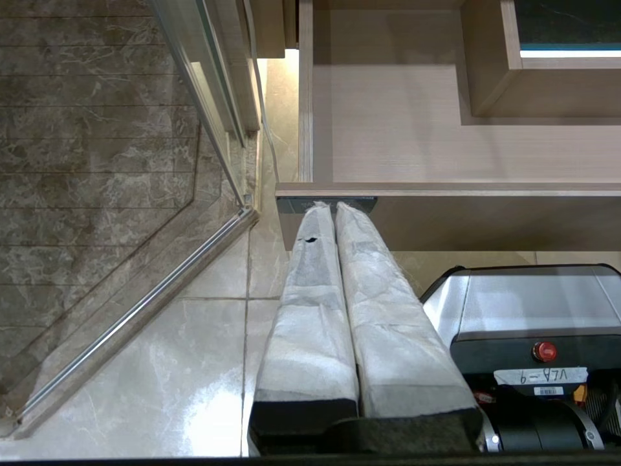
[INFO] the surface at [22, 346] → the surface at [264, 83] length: 63 cm
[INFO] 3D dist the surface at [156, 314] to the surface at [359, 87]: 49 cm
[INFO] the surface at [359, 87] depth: 61 cm
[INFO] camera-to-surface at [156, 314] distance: 71 cm
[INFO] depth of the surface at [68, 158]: 76 cm
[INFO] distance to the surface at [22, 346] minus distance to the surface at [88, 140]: -11 cm
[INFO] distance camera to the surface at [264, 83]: 82 cm
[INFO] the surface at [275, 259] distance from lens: 75 cm
